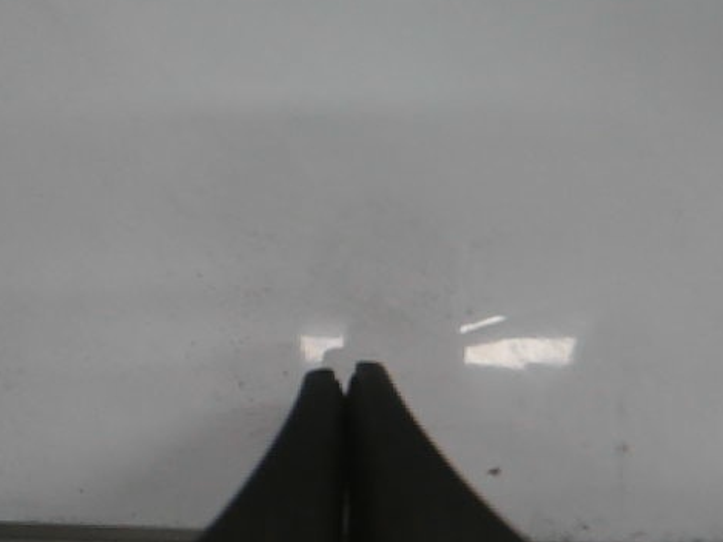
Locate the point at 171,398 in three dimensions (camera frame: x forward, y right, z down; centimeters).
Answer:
(14.5, -3.6, 2.4)

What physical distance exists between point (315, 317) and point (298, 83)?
46 millimetres

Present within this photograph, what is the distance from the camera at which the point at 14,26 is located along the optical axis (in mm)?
147

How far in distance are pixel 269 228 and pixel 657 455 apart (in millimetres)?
82

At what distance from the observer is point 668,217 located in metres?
0.142

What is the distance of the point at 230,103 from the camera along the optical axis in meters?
0.145

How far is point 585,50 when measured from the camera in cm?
14.2

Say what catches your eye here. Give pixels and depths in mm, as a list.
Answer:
- board (310,145): 145 mm

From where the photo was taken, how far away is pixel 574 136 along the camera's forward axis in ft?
0.467

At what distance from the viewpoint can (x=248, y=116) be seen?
0.145 meters

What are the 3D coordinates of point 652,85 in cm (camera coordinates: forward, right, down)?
(14.2, 5.5, -3.5)

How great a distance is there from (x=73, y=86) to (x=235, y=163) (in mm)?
36

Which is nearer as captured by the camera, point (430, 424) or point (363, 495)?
point (363, 495)

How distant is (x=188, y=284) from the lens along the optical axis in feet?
0.476

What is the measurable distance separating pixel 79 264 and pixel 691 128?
0.390 feet

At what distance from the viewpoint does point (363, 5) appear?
5.67 inches

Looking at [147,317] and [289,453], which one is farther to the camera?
[147,317]

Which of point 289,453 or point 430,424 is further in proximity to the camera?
point 430,424
